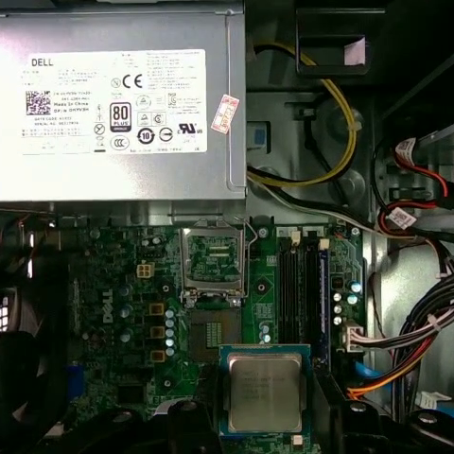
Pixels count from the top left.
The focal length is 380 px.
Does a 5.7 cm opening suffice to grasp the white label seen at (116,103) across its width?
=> yes
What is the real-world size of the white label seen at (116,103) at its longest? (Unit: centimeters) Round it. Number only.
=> 7
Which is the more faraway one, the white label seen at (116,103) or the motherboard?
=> motherboard
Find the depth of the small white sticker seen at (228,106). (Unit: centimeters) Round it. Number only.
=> 15
